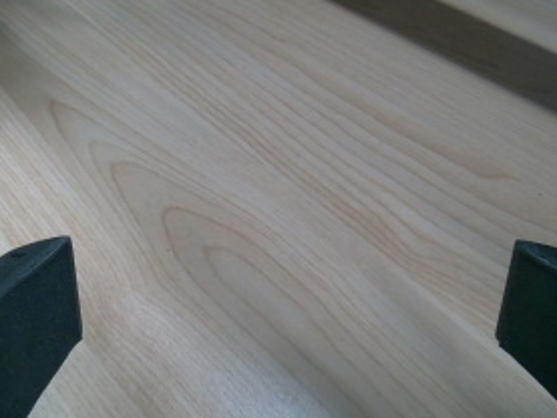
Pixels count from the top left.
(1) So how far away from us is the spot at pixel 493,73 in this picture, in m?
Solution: It's 0.383 m away.
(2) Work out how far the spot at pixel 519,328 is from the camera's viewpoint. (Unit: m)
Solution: Depth: 0.092 m.
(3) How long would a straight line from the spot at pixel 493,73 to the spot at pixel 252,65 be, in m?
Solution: Approximately 0.208 m.
